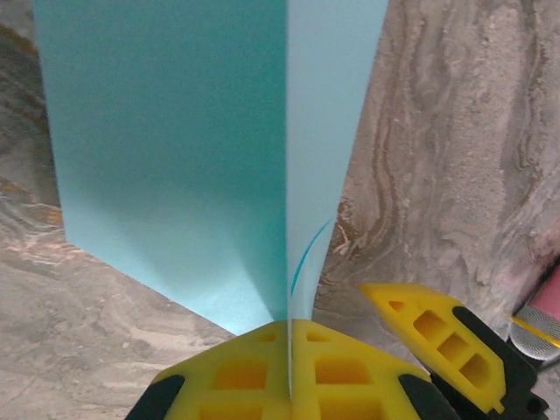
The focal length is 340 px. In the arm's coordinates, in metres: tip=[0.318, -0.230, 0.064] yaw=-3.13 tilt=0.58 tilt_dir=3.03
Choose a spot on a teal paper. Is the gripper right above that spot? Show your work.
Teal paper: at (203, 133)
Where the gripper would land: (224, 257)
Offset right in the image ≈ -0.002 m
Offset up in the image ≈ 0.047 m
Image right, in the arm's axes = (cos(yaw), sin(yaw)) = (cos(-3.13), sin(-3.13)) = (-1.000, -0.012)
Image up, in the arm's axes = (-sin(yaw), cos(yaw)) = (0.012, -1.000)
Move = offset right · image right + offset up · image up = -0.002 · (-1.000, -0.012) + 0.047 · (0.012, -1.000) = (0.003, -0.047) m
Target = tip + move = (0.318, -0.230) + (0.003, -0.047) = (0.321, -0.277) m
Length of the move = √(0.003² + (-0.047)²) = 0.047 m
Lined up (within 0.02 m)? 0.047 ≥ 0.02, so no
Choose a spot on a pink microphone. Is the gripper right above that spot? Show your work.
Pink microphone: at (535, 325)
Where the gripper would land: (224, 257)
Offset right in the image ≈ 0.328 m
Offset up in the image ≈ -0.210 m
Image right, in the arm's axes = (cos(yaw), sin(yaw)) = (cos(-3.13), sin(-3.13)) = (-1.000, -0.012)
Image up, in the arm's axes = (-sin(yaw), cos(yaw)) = (0.012, -1.000)
Move = offset right · image right + offset up · image up = 0.328 · (-1.000, -0.012) + (-0.210) · (0.012, -1.000) = (-0.331, 0.206) m
Target = tip + move = (0.318, -0.230) + (-0.331, 0.206) = (-0.013, -0.024) m
Length of the move = √((-0.331)² + 0.206²) = 0.390 m
Lined up (within 0.02 m)? 0.390 ≥ 0.02, so no
